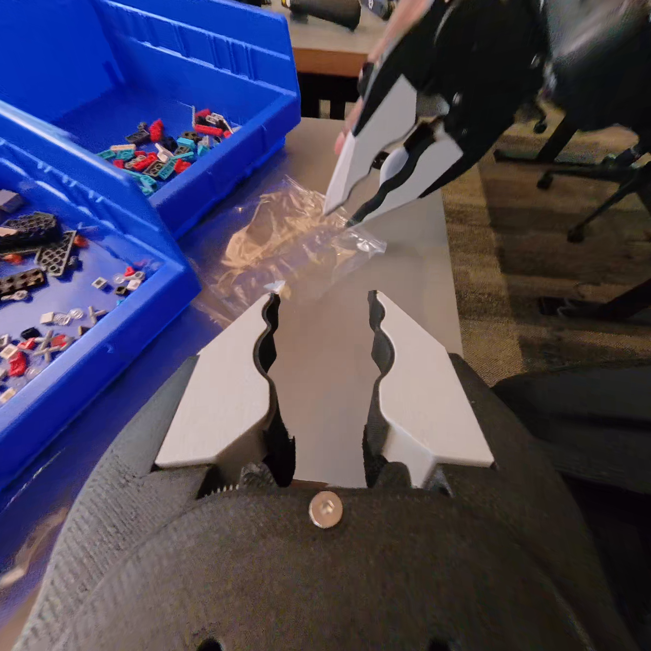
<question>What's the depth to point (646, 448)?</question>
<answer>0.163 metres.</answer>
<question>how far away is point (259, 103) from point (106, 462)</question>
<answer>0.364 metres.</answer>
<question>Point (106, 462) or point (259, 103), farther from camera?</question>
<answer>Point (259, 103).</answer>
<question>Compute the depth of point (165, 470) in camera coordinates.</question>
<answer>0.061 metres.</answer>
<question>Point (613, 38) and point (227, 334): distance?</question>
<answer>0.159 metres.</answer>
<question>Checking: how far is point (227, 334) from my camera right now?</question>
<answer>0.102 metres.</answer>
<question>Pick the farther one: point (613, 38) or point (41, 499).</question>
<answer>Point (41, 499).</answer>
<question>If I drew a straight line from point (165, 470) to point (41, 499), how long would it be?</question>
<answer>0.180 metres.</answer>
